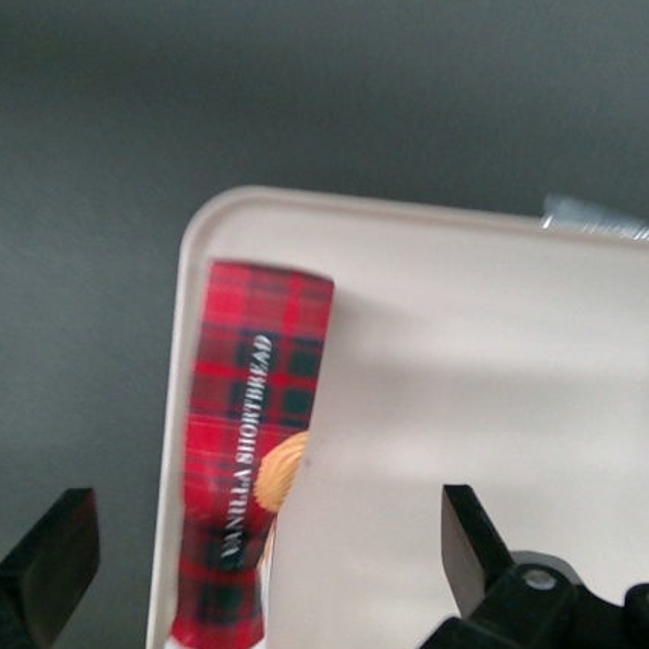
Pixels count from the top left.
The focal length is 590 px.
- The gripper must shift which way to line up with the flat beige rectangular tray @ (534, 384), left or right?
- Right
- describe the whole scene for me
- A pale tray with rounded corners sits on a dark grey surface, with a red tartan vanilla shortbread pack lying along its left side. Black gripper fingers show at the lower left and lower right, and a bit of clear, shiny plastic pokes out past the tray's top edge at the right.
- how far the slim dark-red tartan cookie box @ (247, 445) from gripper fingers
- Approx. 1.9 centimeters
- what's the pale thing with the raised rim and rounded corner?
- It's a tray.
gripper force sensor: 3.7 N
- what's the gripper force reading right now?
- The gripper force reads 3.7 N.
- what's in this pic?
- A wrist-camera view of a red tartan shortbread pack in an off-white tray on a dark grey surface, with black gripper fingers at the bottom.
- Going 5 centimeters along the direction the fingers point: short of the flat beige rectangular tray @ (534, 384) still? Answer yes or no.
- Yes
